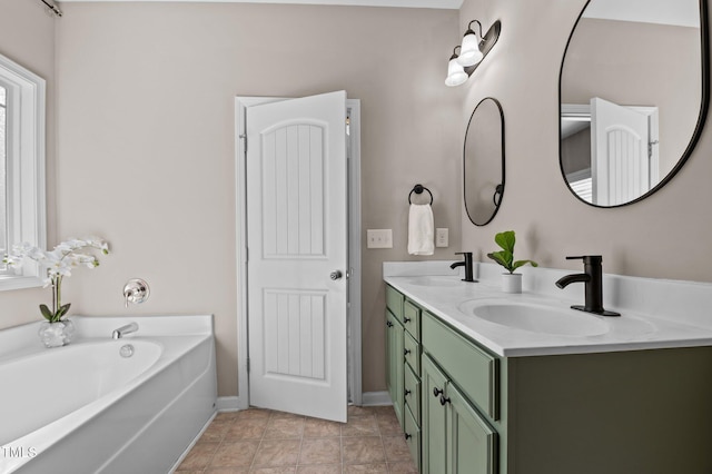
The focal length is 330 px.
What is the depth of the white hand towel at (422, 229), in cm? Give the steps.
Edge pixels: (422, 204), (420, 255)
True span: about 32.6 cm
Span in the image = sqrt((422 - 420)^2 + (255 - 204)^2) = 51 px
Depth = focal length * true span / span in the image = 330 * 32.6 / 51 = 210.9 cm
